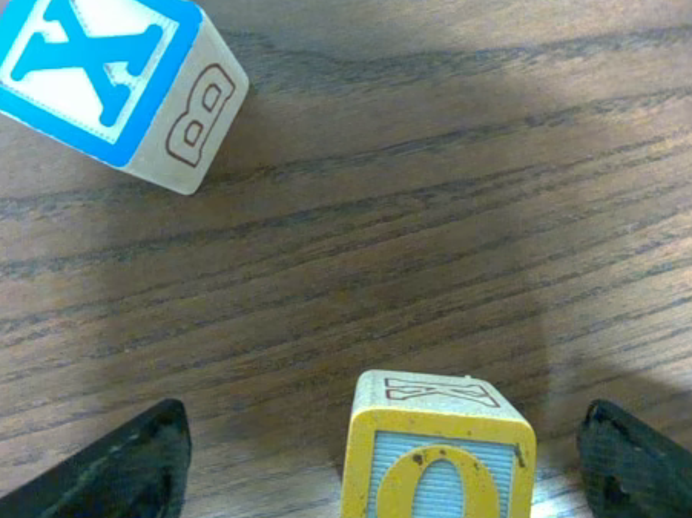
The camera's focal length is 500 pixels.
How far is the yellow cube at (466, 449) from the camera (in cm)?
8.3
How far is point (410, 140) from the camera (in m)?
0.114
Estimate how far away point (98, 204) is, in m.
0.113
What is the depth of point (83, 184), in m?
0.113
